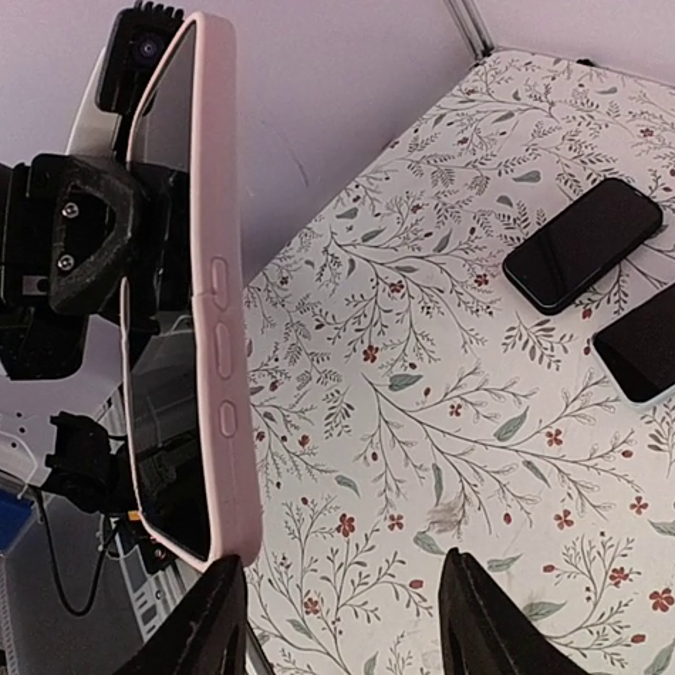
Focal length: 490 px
Is the pink case at column 223, row 398 within 76 millimeters of the gripper's fingertips, taking the shortest straight path? Return JSON.
Answer: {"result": true}
Assuming the pink case at column 223, row 398 stays put, should the phone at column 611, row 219 be carried down or up in the picture to reach it? Return JSON.
Answer: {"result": "down"}
one word, left or right: which side of the phone is the pink case at column 223, row 398 on in the picture? Return JSON.
Answer: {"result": "left"}
Against the pink case at column 223, row 398 as a reference, what is the depth of the phone relative to the camera? Answer farther or closer. Return JSON.
Answer: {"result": "farther"}
